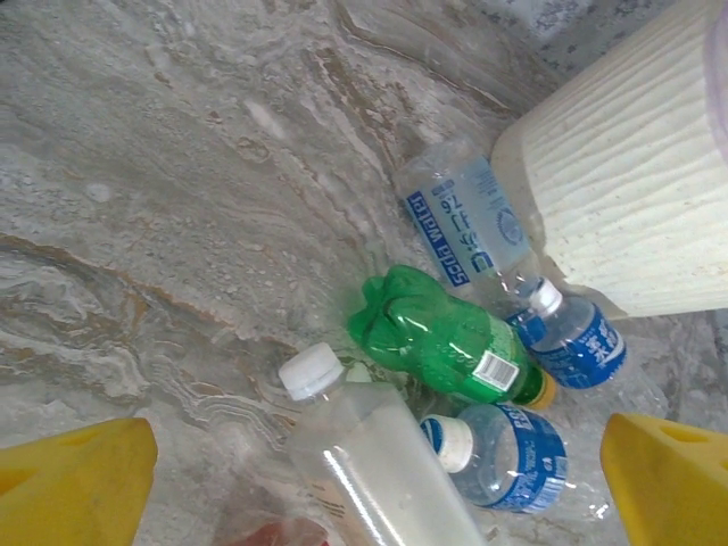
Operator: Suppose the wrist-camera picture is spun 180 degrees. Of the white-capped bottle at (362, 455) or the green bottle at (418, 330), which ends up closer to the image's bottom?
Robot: The green bottle.
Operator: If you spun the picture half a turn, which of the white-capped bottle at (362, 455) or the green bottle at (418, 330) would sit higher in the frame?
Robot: The white-capped bottle.
